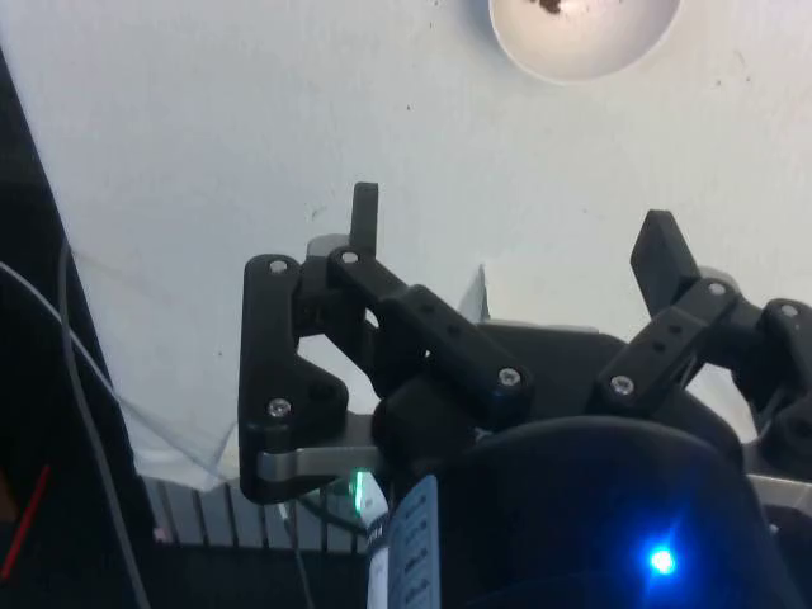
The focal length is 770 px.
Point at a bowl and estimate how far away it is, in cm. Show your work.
Pixel: (584, 31)
Edges: (497, 41), (659, 41)
Span in pixels = 659 − 497 = 162 px
Physical span ≈ 10.2 cm
Distance from the camera = focal length × physical span / span in pixels = 770 × 10.2 / 162 = 48.5 cm
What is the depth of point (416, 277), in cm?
71.0
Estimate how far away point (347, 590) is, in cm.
108.0
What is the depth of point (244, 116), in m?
0.60
